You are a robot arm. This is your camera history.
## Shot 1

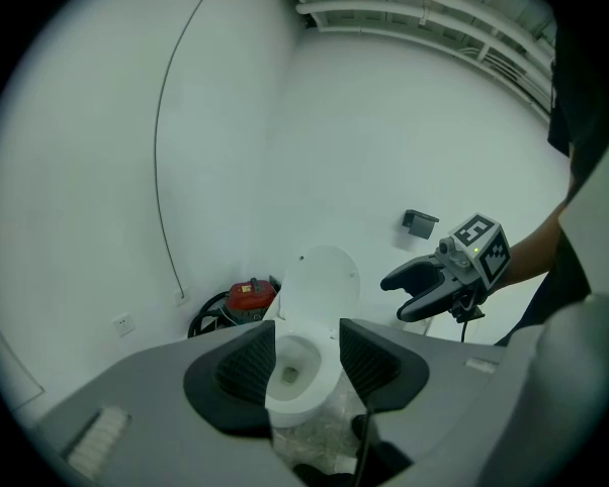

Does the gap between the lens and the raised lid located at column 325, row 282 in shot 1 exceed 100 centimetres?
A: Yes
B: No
B
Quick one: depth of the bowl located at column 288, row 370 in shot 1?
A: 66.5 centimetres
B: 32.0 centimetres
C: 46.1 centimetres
A
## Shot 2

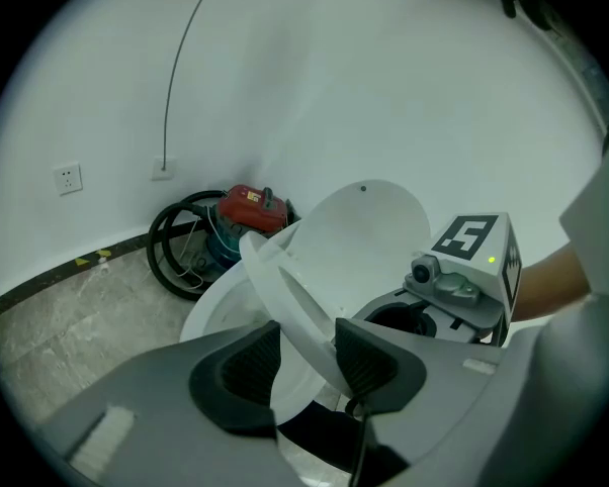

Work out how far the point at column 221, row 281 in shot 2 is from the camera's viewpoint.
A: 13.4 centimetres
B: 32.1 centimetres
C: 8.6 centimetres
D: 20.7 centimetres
B
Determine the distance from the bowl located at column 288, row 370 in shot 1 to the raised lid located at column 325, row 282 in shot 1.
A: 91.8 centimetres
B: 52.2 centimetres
B
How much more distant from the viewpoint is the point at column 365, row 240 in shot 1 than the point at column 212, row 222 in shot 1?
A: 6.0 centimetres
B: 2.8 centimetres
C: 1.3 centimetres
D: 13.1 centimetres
D
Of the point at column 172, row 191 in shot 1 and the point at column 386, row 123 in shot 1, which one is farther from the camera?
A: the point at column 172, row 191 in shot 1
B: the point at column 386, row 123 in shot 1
B
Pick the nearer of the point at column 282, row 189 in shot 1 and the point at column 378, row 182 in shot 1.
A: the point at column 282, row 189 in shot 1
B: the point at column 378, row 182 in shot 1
B
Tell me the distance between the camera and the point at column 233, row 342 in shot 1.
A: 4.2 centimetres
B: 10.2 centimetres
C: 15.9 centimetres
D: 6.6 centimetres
D
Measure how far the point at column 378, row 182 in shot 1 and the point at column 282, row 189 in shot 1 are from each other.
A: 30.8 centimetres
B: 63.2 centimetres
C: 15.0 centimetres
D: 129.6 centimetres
B
